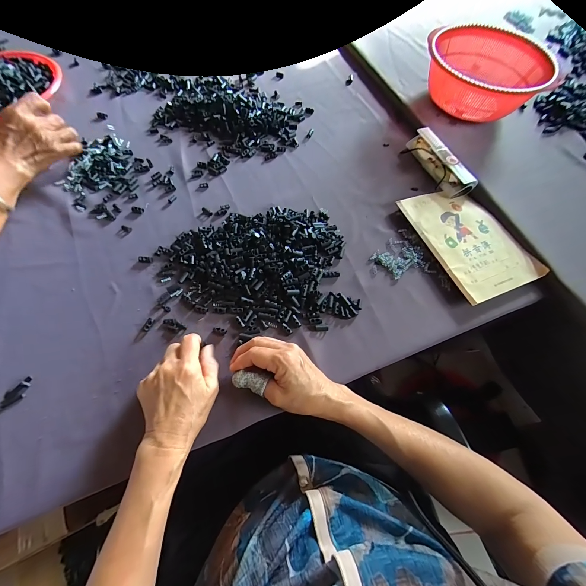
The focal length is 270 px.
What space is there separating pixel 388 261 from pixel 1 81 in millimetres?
845

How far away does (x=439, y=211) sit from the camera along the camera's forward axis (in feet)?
1.521

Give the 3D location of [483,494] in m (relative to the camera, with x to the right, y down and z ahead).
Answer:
(0.188, 0.199, 0.264)

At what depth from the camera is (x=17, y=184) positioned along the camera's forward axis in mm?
414

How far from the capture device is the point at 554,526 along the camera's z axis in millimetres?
247

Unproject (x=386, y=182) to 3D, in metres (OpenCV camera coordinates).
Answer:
(0.176, -0.209, 0.505)

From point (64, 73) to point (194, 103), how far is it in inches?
13.72

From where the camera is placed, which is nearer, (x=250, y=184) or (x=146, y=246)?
(x=146, y=246)

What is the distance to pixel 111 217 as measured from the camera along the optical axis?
451mm

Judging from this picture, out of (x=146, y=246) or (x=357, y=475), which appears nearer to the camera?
(x=357, y=475)

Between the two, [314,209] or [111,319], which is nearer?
[111,319]

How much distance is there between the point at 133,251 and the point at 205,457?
0.337 metres

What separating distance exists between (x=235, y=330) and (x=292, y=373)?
11.9 centimetres

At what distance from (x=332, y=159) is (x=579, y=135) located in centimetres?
53.0

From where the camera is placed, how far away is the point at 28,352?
354 millimetres

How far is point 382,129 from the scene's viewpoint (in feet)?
1.863

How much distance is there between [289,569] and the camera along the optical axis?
245mm

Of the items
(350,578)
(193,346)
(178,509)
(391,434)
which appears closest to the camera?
(350,578)

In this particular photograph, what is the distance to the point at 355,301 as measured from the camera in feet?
1.294

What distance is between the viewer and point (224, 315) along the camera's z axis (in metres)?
0.381

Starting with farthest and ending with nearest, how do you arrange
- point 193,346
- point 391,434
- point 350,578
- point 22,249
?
point 22,249, point 193,346, point 391,434, point 350,578

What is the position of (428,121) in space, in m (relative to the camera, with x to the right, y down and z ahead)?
(0.287, -0.364, 0.566)

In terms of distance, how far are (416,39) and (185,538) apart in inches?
46.53
